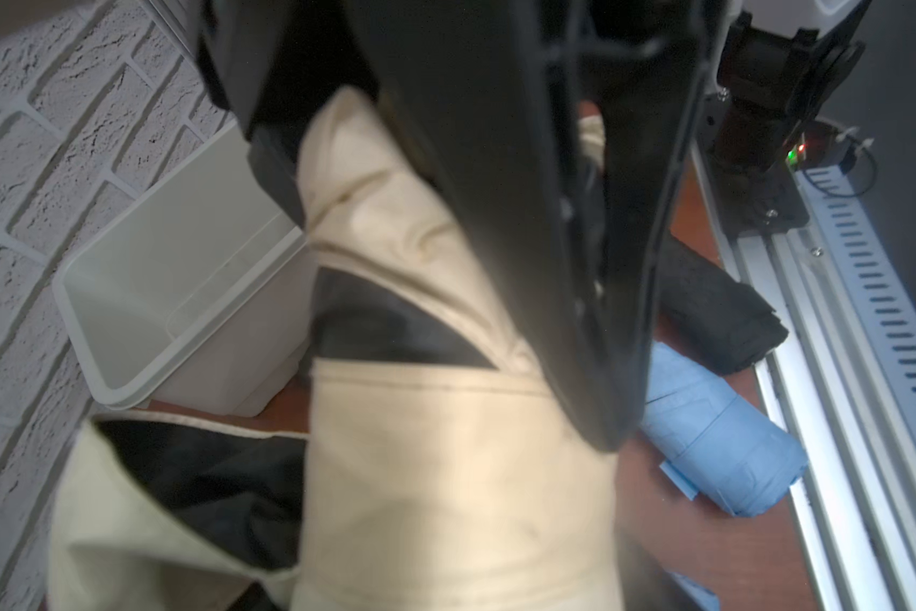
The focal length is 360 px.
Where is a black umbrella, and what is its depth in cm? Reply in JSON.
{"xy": [721, 313], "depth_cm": 30.0}
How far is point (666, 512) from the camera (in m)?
0.290
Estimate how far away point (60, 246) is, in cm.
44.2
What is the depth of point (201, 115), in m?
0.628
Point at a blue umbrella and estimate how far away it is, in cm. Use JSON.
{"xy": [721, 436], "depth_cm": 26.5}
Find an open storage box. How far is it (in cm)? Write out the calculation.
Position in the image: (125, 313)
Opposite edges: (123, 212), (278, 390)
Size in pixels = √((278 - 123)² + (390 - 212)²) = 236 px
Real size ≈ 27.0 cm
Depth = focal length × real size / size in pixels = 360 × 27.0 / 236 = 41.2 cm
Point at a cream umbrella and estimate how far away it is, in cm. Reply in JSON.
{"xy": [449, 502], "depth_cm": 5.2}
